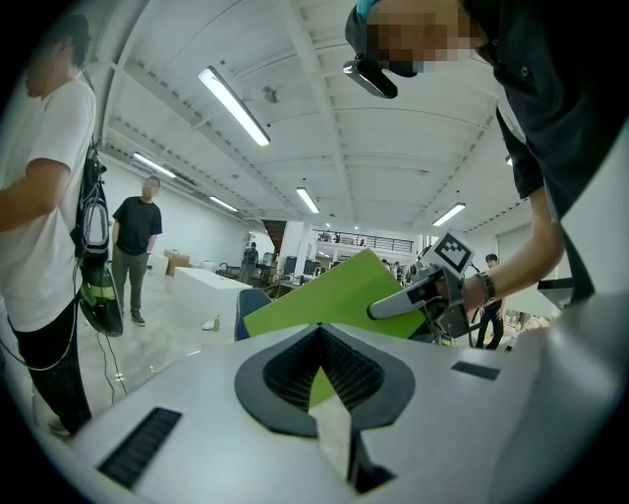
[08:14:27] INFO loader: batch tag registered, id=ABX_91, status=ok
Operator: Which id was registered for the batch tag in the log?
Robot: The batch tag was registered with the id ABX_91.
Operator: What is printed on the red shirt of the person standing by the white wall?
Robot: The shirt is black, not red.
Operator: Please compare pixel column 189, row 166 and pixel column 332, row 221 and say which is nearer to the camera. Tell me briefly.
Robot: Pixel column 189, row 166 is in front.
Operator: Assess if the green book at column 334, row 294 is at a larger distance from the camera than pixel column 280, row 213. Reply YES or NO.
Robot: NO
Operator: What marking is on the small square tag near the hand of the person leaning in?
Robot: A black and white blocky pattern
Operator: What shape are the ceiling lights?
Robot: Long and thin, like bars
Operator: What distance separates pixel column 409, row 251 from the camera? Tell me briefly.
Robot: It's about 4.68 m away.
